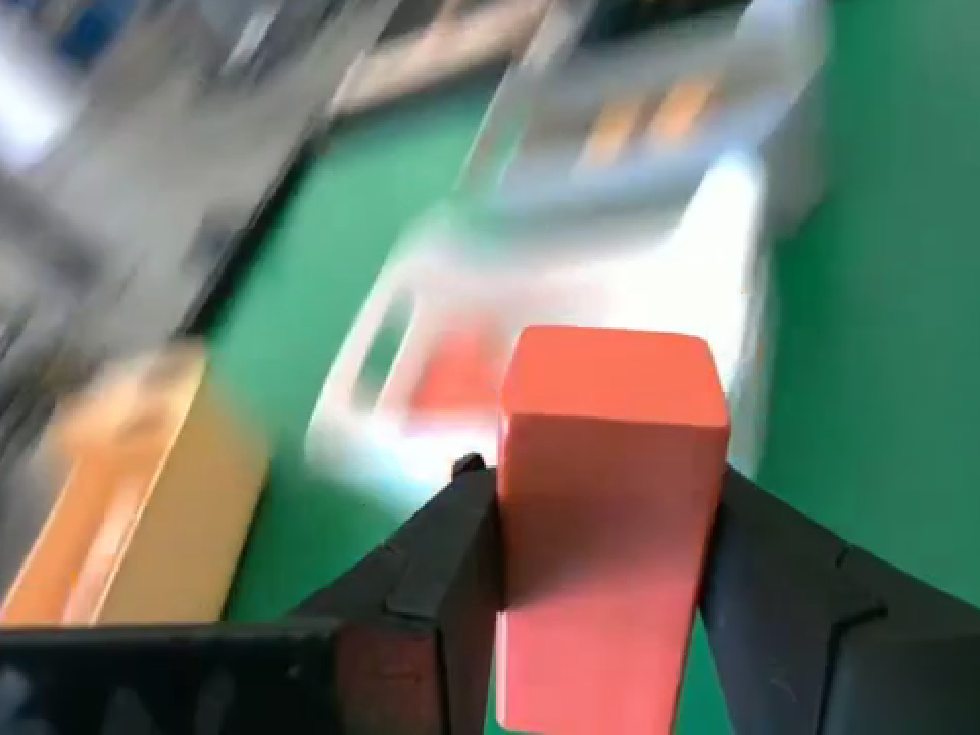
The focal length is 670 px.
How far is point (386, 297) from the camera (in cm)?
38.3
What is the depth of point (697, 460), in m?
0.08
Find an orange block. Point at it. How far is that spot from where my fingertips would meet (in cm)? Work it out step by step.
Where the fingertips would meet: at (597, 490), depth ≈ 11.0 cm
Orange block: at (613, 395), depth ≈ 8.6 cm
Ahead = object depth - fingertip depth = 8.6 - 11.0 = -2.4 cm
Right of the fingertips ≈ 0.0 cm
Down from the fingertips ≈ -1.6 cm
Straight-line distance = √(ahead² + right² + down²) = √((-2.4)² + 0.0² + (-1.6)²) = 2.9 cm
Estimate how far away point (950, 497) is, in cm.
28.8
